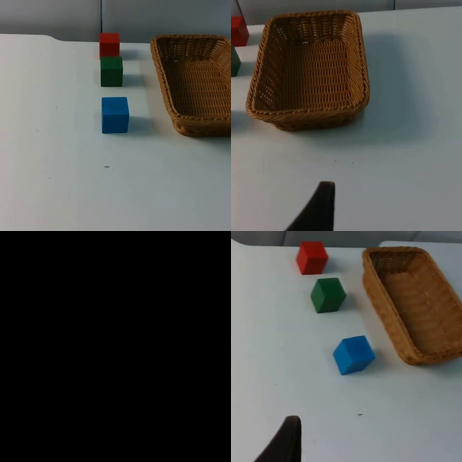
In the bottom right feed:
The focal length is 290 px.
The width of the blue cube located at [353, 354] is three inches.
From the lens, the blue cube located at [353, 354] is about twenty inches away.
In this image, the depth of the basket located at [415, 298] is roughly twenty-eight inches.
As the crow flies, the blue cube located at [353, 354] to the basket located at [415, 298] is twelve inches.
